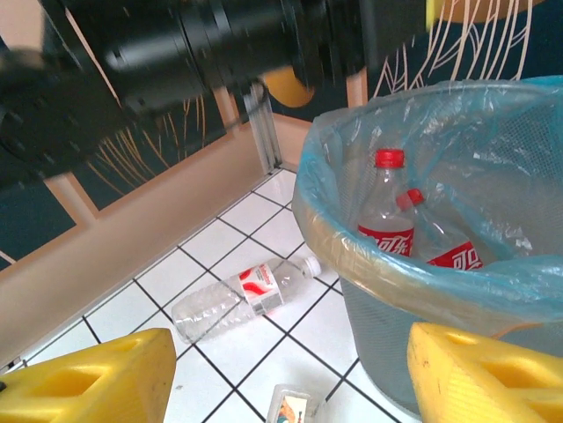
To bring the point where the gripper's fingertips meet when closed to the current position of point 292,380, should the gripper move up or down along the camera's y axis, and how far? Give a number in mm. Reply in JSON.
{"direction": "down", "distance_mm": 178}

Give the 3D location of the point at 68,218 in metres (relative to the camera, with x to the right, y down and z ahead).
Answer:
(-0.370, 0.007, 0.599)

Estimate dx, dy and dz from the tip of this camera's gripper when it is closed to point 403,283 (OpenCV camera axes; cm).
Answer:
(6.8, 0.5, 10.6)

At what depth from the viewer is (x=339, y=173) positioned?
1.077 ft

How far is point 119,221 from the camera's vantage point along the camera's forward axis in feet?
2.179

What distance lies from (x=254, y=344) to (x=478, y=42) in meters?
0.489

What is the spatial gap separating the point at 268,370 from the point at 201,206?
43.0cm

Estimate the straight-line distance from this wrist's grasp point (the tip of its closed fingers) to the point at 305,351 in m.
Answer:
0.409

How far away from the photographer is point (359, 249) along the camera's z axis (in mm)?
215

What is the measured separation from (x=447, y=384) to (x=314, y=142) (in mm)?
264

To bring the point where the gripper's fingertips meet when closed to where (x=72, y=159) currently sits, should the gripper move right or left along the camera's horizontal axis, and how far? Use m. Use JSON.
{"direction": "left", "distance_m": 0.114}

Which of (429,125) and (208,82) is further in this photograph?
(429,125)

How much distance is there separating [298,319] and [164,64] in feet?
1.338

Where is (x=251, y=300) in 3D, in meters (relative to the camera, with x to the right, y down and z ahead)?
(-0.043, 0.121, 0.491)

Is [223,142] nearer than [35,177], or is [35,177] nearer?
[35,177]

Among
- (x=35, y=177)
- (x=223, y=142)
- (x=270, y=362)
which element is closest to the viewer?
(x=35, y=177)

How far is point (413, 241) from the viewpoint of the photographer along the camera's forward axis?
0.392 meters

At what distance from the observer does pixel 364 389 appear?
420mm

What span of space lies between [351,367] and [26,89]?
0.433m

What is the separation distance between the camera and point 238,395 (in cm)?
44.5

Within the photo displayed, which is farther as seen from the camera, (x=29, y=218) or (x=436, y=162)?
(x=29, y=218)

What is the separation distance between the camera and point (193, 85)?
0.202 m

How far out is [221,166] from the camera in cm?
79.0

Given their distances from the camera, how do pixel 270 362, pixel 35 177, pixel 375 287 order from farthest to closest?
pixel 270 362 > pixel 375 287 > pixel 35 177

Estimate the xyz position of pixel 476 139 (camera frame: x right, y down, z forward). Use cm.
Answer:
(20.8, -8.1, 36.8)

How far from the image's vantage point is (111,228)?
65.8 cm

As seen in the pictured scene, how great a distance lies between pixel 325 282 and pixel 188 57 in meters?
0.426
